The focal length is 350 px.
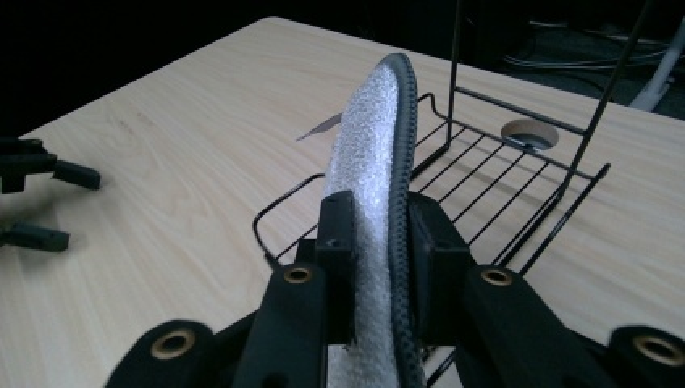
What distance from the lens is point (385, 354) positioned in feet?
0.253

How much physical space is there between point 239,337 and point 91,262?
323 millimetres

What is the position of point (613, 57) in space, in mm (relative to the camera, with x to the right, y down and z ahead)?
(1125, -566, 1446)

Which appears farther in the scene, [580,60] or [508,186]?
[580,60]

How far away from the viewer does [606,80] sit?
137.0 centimetres

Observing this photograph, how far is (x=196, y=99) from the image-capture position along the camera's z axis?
48.3 cm

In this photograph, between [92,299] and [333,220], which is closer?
[333,220]

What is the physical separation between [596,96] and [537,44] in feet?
1.472

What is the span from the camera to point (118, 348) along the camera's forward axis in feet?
0.821

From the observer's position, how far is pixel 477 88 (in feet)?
1.278

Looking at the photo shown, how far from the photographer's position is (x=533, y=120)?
337 millimetres

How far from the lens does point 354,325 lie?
0.083 meters

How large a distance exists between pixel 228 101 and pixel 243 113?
4.7 cm

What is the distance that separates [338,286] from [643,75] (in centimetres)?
180.2

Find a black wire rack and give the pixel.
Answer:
(516, 186)

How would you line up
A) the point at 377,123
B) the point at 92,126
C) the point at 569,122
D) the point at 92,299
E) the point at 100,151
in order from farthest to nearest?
the point at 92,126, the point at 100,151, the point at 569,122, the point at 92,299, the point at 377,123

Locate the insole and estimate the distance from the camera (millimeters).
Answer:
[372,152], 112 millimeters

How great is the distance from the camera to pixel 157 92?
0.522m

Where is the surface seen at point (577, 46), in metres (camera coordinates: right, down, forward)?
(1.051, -0.659, 1.554)
